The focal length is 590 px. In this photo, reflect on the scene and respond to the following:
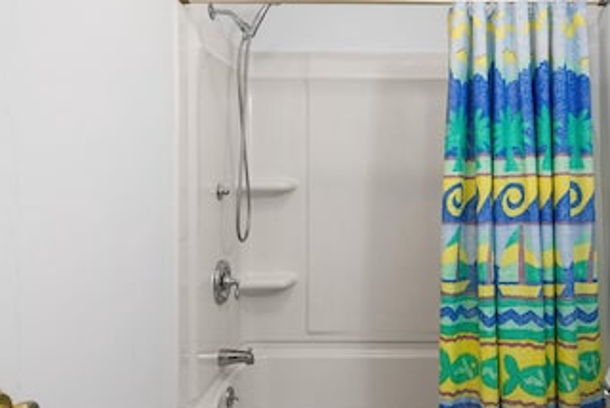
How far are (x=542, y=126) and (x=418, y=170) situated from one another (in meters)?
1.05

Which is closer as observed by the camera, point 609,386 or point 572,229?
point 609,386

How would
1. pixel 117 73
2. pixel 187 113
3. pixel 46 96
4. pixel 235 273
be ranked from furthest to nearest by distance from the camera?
pixel 235 273, pixel 187 113, pixel 117 73, pixel 46 96

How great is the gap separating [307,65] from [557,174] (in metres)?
1.41

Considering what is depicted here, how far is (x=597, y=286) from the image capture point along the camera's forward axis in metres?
1.85

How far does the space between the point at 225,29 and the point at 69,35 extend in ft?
4.16

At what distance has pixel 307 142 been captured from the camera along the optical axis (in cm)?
285

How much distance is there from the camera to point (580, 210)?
1781mm

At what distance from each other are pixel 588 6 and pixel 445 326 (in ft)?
3.92

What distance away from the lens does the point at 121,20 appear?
1621 mm

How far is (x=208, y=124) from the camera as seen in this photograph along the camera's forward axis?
2.34 meters

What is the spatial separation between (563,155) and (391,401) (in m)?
1.53

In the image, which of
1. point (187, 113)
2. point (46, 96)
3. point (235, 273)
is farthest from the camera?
point (235, 273)

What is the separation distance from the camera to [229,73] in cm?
262

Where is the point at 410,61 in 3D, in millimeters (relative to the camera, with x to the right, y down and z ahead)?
(513, -684, 2762)

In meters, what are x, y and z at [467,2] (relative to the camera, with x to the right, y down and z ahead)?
(0.53, -0.66, 1.84)

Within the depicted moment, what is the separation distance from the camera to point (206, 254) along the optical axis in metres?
2.34

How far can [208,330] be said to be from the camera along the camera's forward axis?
235 centimetres

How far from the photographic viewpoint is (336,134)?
2.83 metres

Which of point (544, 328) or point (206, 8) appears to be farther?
point (206, 8)

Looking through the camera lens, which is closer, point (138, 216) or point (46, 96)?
point (46, 96)

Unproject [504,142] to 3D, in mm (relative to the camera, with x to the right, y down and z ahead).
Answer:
(631, -196, 1789)

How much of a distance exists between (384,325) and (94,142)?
1768mm
